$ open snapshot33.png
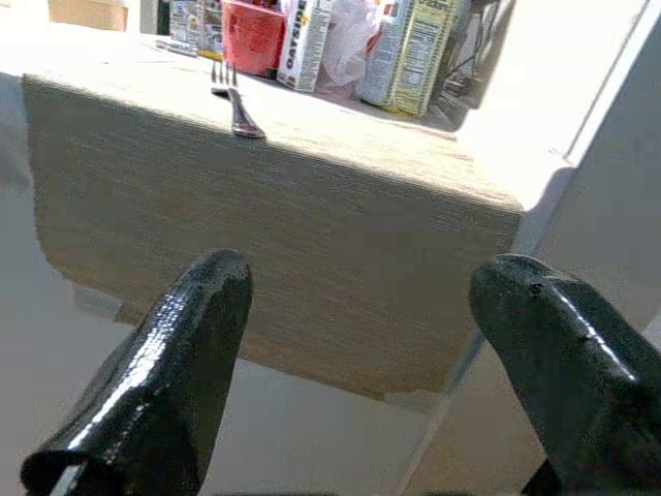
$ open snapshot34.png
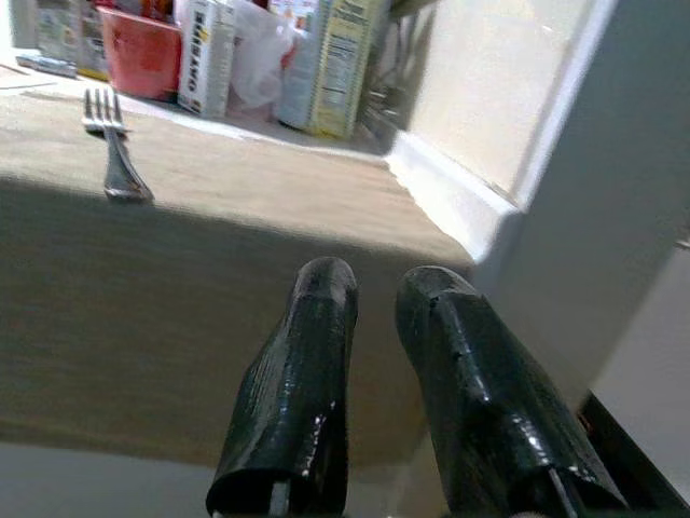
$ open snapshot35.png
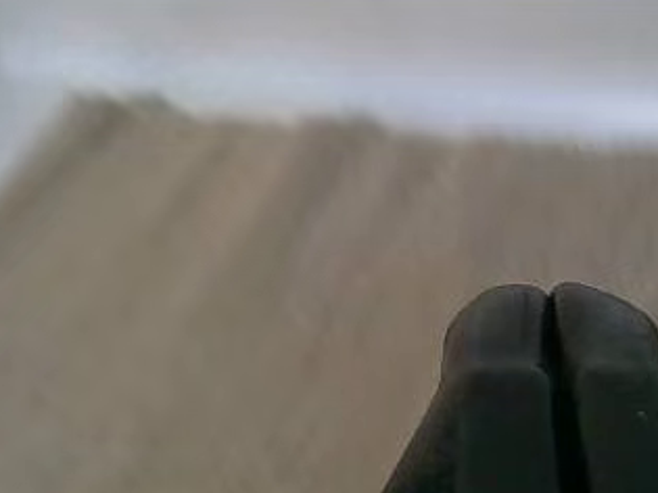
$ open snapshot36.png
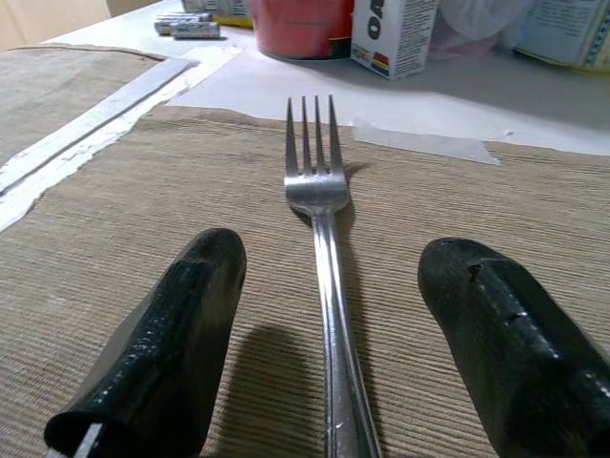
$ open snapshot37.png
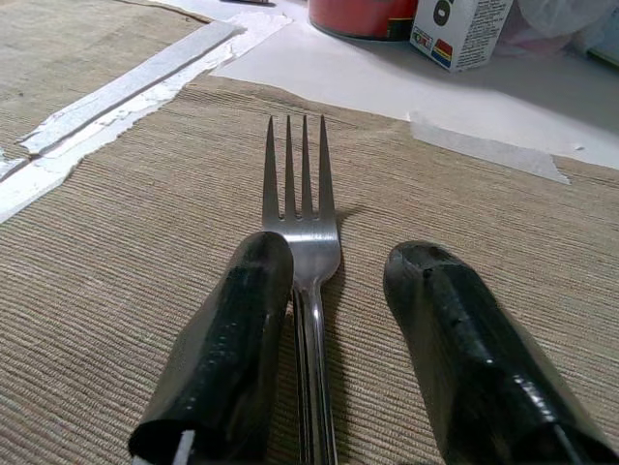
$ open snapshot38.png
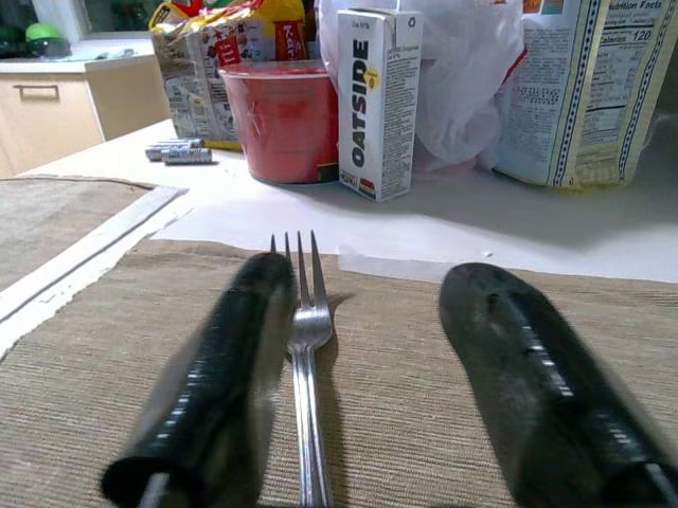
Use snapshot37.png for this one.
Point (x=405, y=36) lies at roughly 0.275 meters from the camera.
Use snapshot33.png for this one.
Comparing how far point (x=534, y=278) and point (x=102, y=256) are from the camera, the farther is point (x=102, y=256).
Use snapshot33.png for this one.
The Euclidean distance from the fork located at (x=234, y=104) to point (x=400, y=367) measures 0.247 meters.
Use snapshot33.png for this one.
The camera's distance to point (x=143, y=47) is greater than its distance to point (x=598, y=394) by 0.495 meters.
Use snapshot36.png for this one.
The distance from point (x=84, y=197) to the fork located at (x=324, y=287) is 0.111 meters.
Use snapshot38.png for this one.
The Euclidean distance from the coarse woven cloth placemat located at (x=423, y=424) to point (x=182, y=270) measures 0.147 meters.
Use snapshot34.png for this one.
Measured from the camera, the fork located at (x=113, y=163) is 0.246 meters away.
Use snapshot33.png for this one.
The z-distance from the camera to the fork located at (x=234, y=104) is 0.329 meters.
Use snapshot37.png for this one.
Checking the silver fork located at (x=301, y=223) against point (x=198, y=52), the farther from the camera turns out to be point (x=198, y=52).
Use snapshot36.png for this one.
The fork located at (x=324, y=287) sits 0.115 meters from the camera.
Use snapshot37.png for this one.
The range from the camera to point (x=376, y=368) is 0.096 meters.
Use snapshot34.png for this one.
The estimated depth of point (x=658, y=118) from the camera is 0.207 meters.
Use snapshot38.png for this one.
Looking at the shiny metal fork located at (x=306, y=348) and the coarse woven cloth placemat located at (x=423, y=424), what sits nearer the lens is the coarse woven cloth placemat.
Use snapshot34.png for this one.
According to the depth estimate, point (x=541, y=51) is 0.234 meters from the camera.
